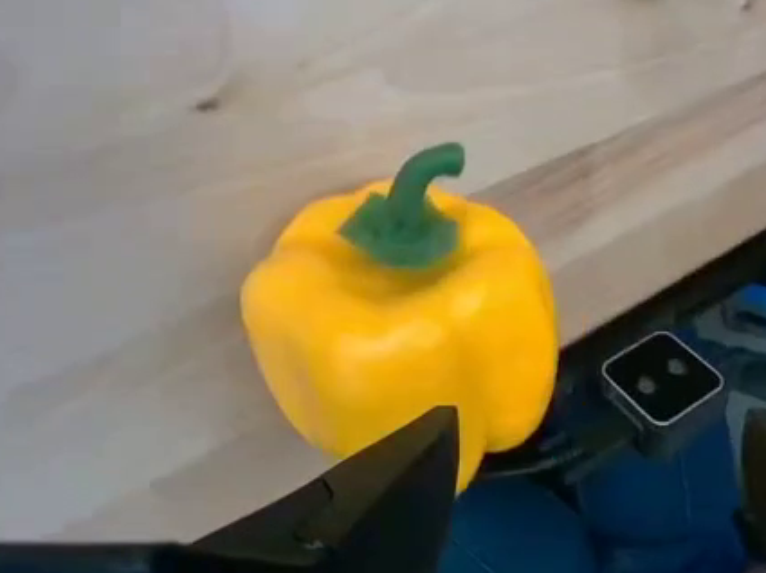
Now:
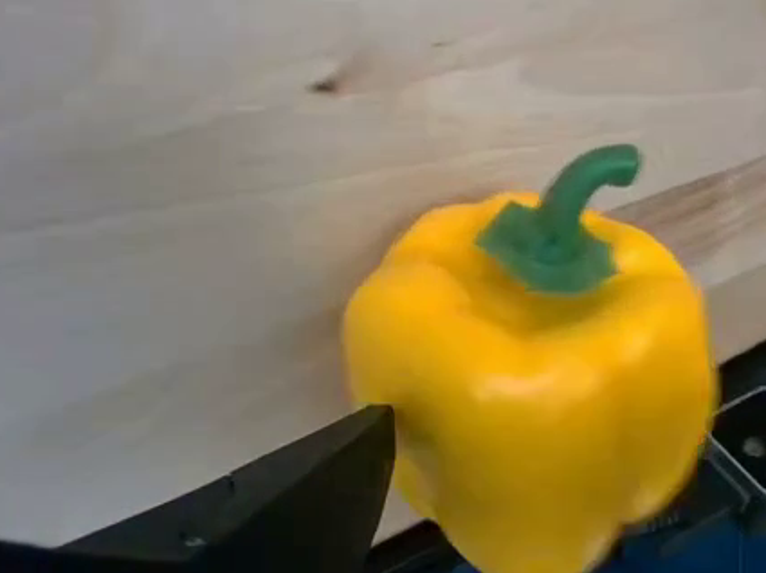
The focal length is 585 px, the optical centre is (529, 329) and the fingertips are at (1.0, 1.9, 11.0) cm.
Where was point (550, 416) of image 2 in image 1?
[404, 367]
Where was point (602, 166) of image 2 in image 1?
[432, 162]
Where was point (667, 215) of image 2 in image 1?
[542, 188]
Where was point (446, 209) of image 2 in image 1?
[323, 202]
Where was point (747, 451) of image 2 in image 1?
[640, 389]
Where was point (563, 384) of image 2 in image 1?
[413, 340]
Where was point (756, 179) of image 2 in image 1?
[623, 150]
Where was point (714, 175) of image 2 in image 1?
[580, 151]
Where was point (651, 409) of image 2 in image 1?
[496, 353]
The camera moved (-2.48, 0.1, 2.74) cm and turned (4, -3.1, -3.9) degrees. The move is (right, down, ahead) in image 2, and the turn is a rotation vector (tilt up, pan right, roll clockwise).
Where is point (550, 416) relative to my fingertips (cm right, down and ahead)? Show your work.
In image 1: (404, 367)
Lens distortion: small
Corrected for the turn = (404, 367) rotated by (-4, 3.1, 3.9) degrees = (432, 400)
Shift in x = 432 − 550 = -118 px
Pixels from centre = 432 − 529 = -97 px
Depth = (focal length × move right − pixels from centre × move ahead) / shift = (585 × (-2.48) − (-97) × 2.74) / (-118) = (-1450.8 − (-265.78)) / (-118) = -1185.02 / (-118) = 10.0 cm
Right of the camera = (x − centre x) × depth / focal length = (550 − 529) × 10.0 / 585 = 0.4 cm
Down from the camera = (y − centre y) × depth / focal length = (416 − 329) × 10.0 / 585 = 1.5 cm
Offset = (right, down, depth) − fingertips = (0.4, 1.5, 10.0) − (1.0, 1.9, 11.0) = (-0.6, -0.4, -1.0) cm
If I closed now, would that point be between the fingertips? yes
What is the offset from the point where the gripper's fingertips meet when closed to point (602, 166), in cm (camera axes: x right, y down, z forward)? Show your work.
In image 1: (432, 162)
Lens distortion: small
Corrected for the turn = (432, 162) rotated by (-4, 3.1, 3.9) degrees = (476, 201)
Shift in x = 476 − 602 = -126 px
Pixels from centre = 476 − 529 = -53 px
Depth = (focal length × move right − pixels from centre × move ahead) / shift = (585 × (-2.48) − (-53) × 2.74) / (-126) = (-1450.8 − (-145.22)) / (-126) = -1305.58 / (-126) = 10.4 cm
Right of the camera = (x − centre x) × depth / focal length = (602 − 529) × 10.4 / 585 = 1.3 cm
Down from the camera = (y − centre y) × depth / focal length = (166 − 329) × 10.4 / 585 = -2.9 cm
Offset = (right, down, depth) − fingertips = (1.3, -2.9, 10.4) − (1.0, 1.9, 11.0) = (0.3, -4.8, -0.6) cm
If I closed now, would that point be between the fingertips? no
